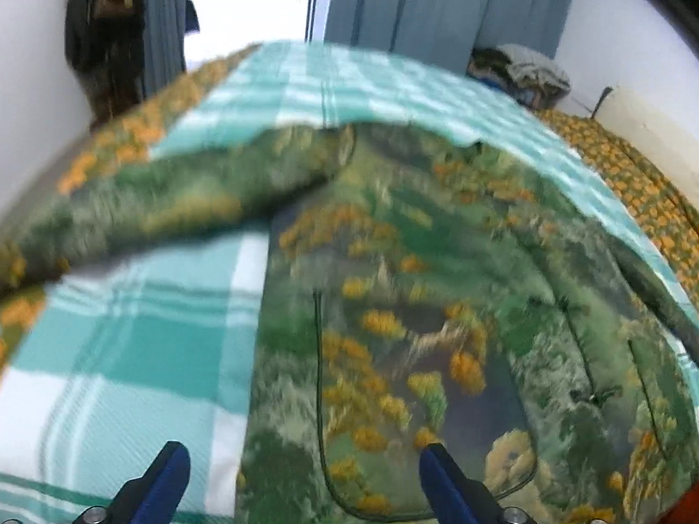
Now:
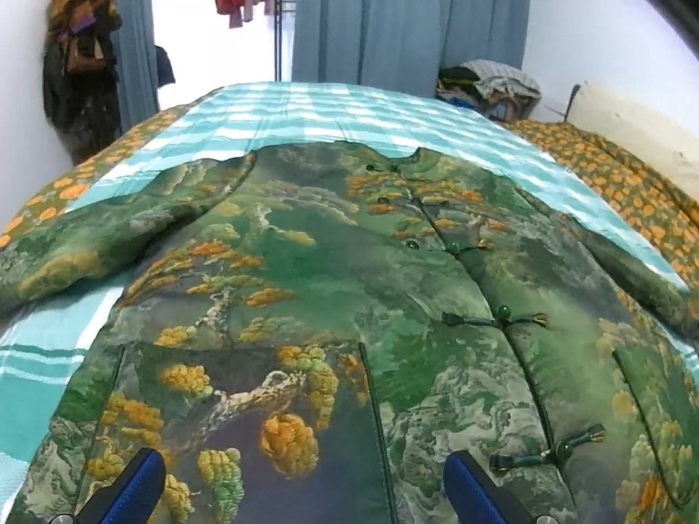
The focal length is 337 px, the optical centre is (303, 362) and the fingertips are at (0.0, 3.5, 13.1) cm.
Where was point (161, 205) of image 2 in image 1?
[288, 165]
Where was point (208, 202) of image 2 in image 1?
[333, 169]
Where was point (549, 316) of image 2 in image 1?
[590, 307]
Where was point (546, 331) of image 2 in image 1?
[588, 318]
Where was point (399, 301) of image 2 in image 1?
[504, 282]
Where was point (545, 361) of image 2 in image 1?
[589, 339]
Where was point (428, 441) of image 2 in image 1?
[537, 375]
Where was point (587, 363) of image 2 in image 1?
[612, 345]
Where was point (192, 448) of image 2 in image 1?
[400, 375]
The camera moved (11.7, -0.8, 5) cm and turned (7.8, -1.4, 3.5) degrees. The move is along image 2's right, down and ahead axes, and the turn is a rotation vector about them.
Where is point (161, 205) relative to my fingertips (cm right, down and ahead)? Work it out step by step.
Match in image 1: (288, 165)
Lens distortion: too large to triangulate
Depth by eye ≈ 27.0 cm
Right of the camera ≈ -13.3 cm
Down from the camera ≈ -14.8 cm
From the fingertips = (right, down, depth) - fingertips = (-13.3, -14.8, 27.0) - (0.0, 3.5, 13.1) = (-13.3, -18.3, 13.9) cm
Would the fingertips close on that exact spot? no
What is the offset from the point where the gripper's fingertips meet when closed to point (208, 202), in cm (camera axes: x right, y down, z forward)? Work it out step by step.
Match in image 1: (333, 169)
Lens distortion: too large to triangulate
Depth by eye ≈ 28.2 cm
Right of the camera ≈ -9.0 cm
Down from the camera ≈ -15.1 cm
From the fingertips = (right, down, depth) - fingertips = (-9.0, -15.1, 28.2) - (0.0, 3.5, 13.1) = (-9.0, -18.6, 15.1) cm
Would the fingertips close on that exact spot? no
